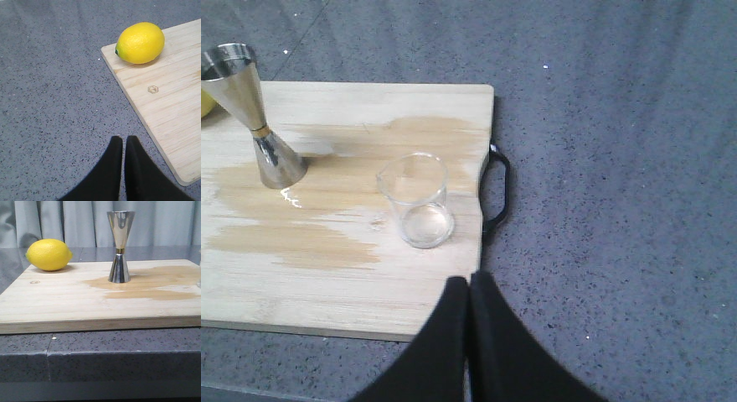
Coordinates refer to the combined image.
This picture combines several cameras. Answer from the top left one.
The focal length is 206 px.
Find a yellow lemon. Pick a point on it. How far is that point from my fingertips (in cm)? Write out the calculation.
Where the fingertips would meet: at (123, 150), depth ≈ 11.6 cm
Yellow lemon: at (140, 43), depth ≈ 31.8 cm
Ahead = object depth − fingertip depth = 31.8 − 11.6 = 20.2 cm
Right of the fingertips ≈ 2.6 cm
Down from the fingertips ≈ -10.8 cm
Straight-line distance = √(ahead² + right² + down²) = √(20.2² + 2.6² + (-10.8)²) = 23.1 cm
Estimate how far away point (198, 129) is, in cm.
28.0
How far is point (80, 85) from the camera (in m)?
0.35
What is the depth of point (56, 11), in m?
0.52
